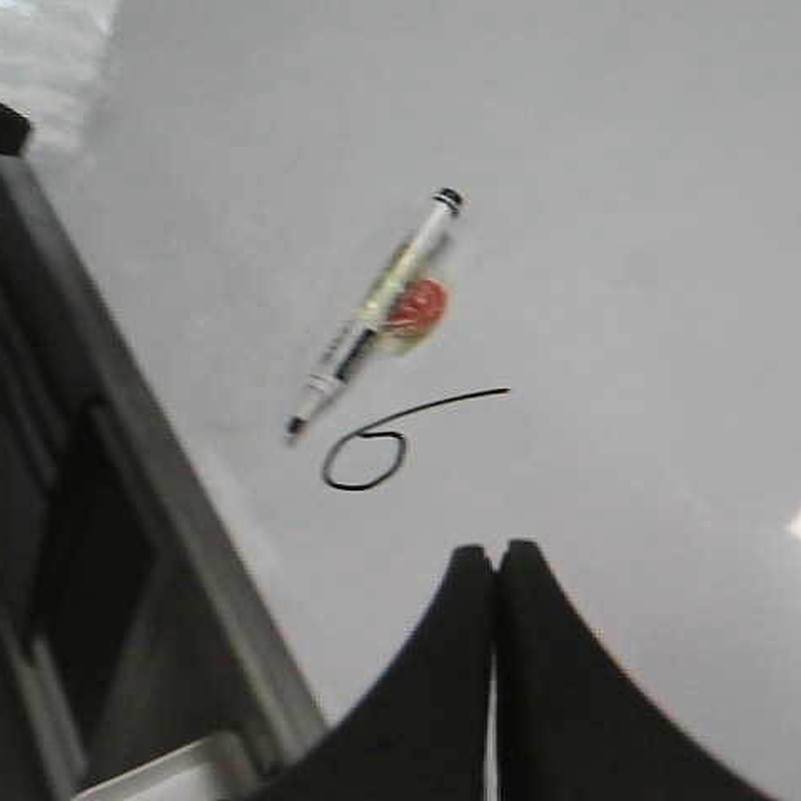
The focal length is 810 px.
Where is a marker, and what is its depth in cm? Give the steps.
Location: (351, 346)
Edges: (291, 432), (457, 192)
Apparent size = √((457 − 291)² + (432 − 192)²) = 292 px
Real size ≈ 14.7 cm
Distance from the camera = focal length × real size ÷ apparent size = 810 × 14.7 ÷ 292 = 40.8 cm
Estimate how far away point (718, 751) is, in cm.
28.6
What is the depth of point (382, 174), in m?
0.441
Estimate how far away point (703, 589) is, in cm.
31.2
